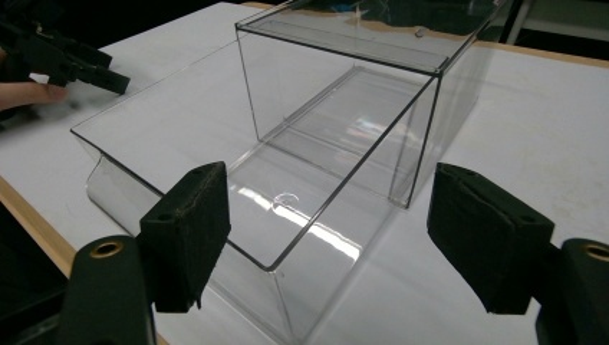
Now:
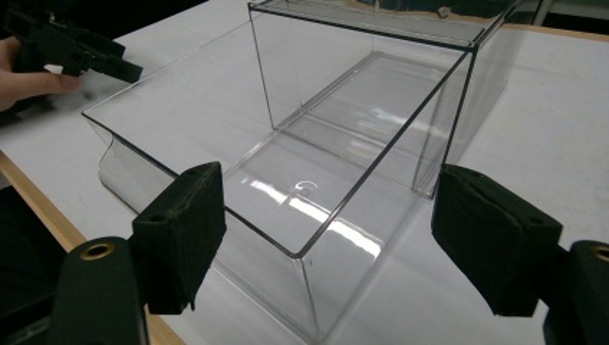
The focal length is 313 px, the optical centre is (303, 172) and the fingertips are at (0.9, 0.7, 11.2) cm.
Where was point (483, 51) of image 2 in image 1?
[450, 73]
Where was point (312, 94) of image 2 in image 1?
[295, 108]
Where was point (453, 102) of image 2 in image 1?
[423, 120]
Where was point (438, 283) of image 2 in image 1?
[412, 287]
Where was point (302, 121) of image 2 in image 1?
[285, 134]
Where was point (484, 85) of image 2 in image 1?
[456, 100]
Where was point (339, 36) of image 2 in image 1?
[321, 55]
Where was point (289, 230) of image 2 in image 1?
[270, 240]
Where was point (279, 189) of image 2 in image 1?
[264, 197]
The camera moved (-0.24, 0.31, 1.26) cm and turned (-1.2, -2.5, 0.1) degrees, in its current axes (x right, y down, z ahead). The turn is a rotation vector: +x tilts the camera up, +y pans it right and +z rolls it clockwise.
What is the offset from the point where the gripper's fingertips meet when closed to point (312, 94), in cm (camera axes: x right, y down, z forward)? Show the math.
Match in image 1: (295, 108)
Lens distortion: small
With the camera's turn undone = (295, 108) rotated by (1.2, 2.5, -0.1) degrees = (309, 101)
Parallax in y = 101 - 94 = 7 px, too small to triangulate
Depth ≈ 28.6 cm
Right of the camera = (x - centre x) · depth / focal length = (312 - 303) · 28.6 / 313 = 0.8 cm
Down from the camera = (y - centre y) · depth / focal length = (94 - 172) · 28.6 / 313 = -7.1 cm
From the fingertips = (right, down, depth) - fingertips = (0.8, -7.1, 28.6) - (0.9, 0.7, 11.2) = (-0.1, -7.8, 17.4) cm
Between the fingers? no
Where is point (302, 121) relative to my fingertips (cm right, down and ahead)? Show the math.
Match in image 1: (285, 134)
Lens distortion: small
With the camera's turn undone = (285, 134) rotated by (1.2, 2.5, -0.1) degrees = (299, 127)
Parallax in y = 127 - 121 = 6 px, too small to triangulate
Depth ≈ 30.0 cm
Right of the camera = (x - centre x) · depth / focal length = (302 - 303) · 30.0 / 313 = -0.1 cm
Down from the camera = (y - centre y) · depth / focal length = (121 - 172) · 30.0 / 313 = -4.9 cm
From the fingertips = (right, down, depth) - fingertips = (-0.1, -4.9, 30.0) - (0.9, 0.7, 11.2) = (-1.0, -5.6, 18.8) cm
Between the fingers? no
